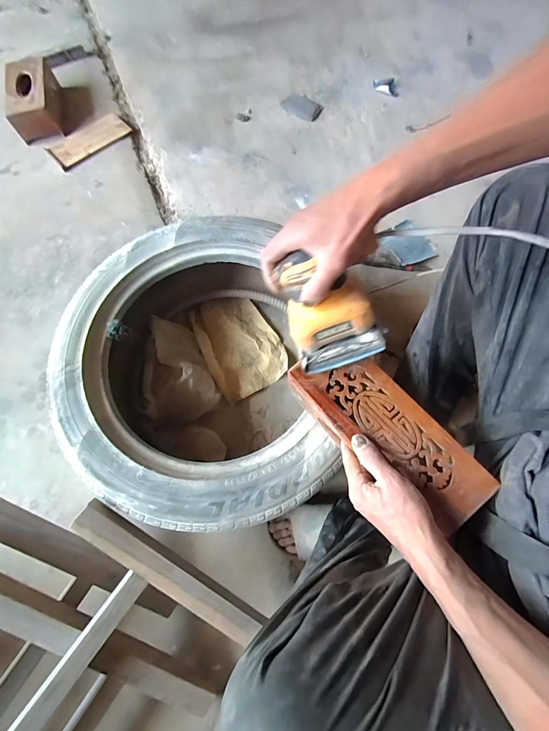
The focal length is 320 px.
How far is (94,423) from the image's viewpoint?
540 millimetres

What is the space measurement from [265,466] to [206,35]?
5.049 feet

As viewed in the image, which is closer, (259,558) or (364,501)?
(364,501)

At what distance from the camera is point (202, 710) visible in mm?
548

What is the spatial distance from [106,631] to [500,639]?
20.08 inches

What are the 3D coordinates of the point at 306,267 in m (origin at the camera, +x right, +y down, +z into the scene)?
(0.034, -0.102, 0.336)

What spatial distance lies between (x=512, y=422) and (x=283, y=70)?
1.376 m

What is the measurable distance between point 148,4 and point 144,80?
45.5cm

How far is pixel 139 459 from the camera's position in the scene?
52.2 centimetres

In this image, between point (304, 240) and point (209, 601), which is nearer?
point (304, 240)

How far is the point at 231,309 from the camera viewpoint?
815mm

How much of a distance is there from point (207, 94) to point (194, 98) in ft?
0.157

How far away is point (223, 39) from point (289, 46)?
9.59 inches

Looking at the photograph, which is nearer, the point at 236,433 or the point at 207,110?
the point at 236,433

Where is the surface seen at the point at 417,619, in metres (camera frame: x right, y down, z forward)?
(0.129, 0.229, 0.289)

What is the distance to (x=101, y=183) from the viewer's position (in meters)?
0.991

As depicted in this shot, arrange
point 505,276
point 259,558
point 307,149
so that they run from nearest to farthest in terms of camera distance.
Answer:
point 505,276, point 259,558, point 307,149

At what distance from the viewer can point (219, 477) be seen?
0.507m

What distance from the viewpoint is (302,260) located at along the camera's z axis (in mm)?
342

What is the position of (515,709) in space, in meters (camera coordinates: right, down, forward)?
(0.183, 0.262, 0.245)

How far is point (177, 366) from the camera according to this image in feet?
2.311

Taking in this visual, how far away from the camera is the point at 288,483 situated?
0.497m

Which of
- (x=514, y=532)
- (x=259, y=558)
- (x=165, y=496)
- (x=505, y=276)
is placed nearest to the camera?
(x=514, y=532)
